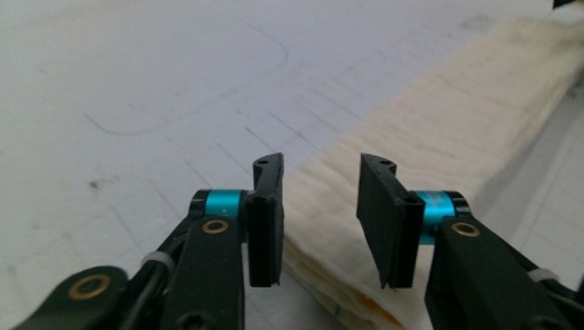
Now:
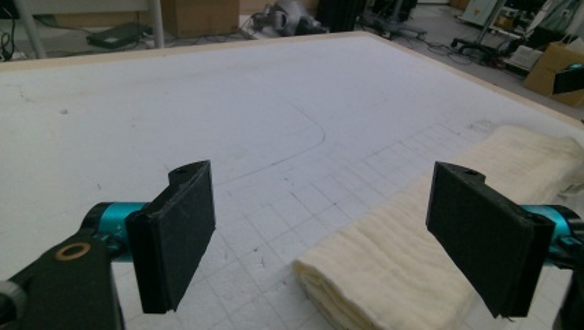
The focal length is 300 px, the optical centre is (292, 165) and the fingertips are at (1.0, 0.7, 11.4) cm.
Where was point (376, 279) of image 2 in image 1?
[346, 222]
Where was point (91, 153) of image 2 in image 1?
out of view
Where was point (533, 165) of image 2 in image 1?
[539, 62]
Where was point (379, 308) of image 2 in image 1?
[346, 260]
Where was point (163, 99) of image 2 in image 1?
[83, 35]
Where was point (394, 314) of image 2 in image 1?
[365, 265]
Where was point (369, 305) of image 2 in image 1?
[334, 258]
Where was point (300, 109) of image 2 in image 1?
[257, 27]
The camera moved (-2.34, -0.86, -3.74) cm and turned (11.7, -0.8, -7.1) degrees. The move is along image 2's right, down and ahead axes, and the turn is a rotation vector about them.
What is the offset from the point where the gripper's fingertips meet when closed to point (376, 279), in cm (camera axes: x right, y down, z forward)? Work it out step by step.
In image 1: (346, 222)
Lens distortion: small
With the camera's turn undone = (346, 222) rotated by (-11.7, 0.8, 7.1) degrees = (342, 296)
Disparity in x = 342 - 376 = -34 px
Pixels from centre = 342 - 292 = 50 px
Depth = (focal length · move right - pixels from centre · move ahead) / disparity = (300 · (-2.34) - 50 · (-3.74)) / (-34) = (-702 - (-187)) / (-34) = -515 / (-34) = 15.1 cm
Right of the camera = (x - centre x) · depth / focal length = (376 - 292) · 15.1 / 300 = 4.2 cm
Down from the camera = (y - centre y) · depth / focal length = (279 - 165) · 15.1 / 300 = 5.7 cm
From the fingertips = (right, down, depth) - fingertips = (4.2, 5.7, 15.1) - (1.0, 0.7, 11.4) = (3.2, 5.0, 3.7) cm
If I closed now, would that point be between the fingertips? no
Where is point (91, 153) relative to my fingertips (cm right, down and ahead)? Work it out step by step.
In image 1: out of view, so can't triangulate
Estimated depth ≈ 21.3 cm
Right of the camera = (x - centre x) · depth / focal length = (91 - 292) · 21.3 / 300 = -14.3 cm
Down from the camera = (y - centre y) · depth / focal length = (153 - 165) · 21.3 / 300 = -0.9 cm
From the fingertips = (right, down, depth) - fingertips = (-14.3, -0.9, 21.3) - (1.0, 0.7, 11.4) = (-15.3, -1.6, 9.9) cm
If I closed now, would that point be between the fingertips? no
